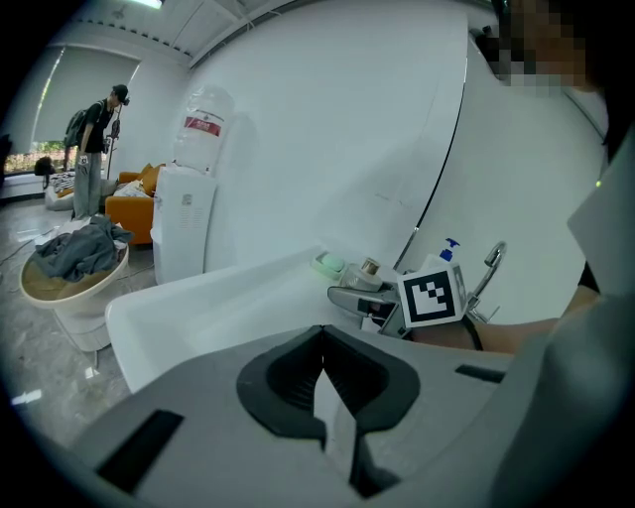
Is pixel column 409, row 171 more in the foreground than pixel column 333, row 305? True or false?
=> False.
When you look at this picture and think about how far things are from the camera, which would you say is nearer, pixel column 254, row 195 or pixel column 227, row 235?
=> pixel column 254, row 195
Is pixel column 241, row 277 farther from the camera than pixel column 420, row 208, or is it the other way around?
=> It would be pixel column 420, row 208.
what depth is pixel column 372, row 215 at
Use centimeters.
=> It's roughly 45.2 centimetres from the lens.
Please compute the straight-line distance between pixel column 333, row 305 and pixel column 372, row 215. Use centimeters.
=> Around 31.9 centimetres.
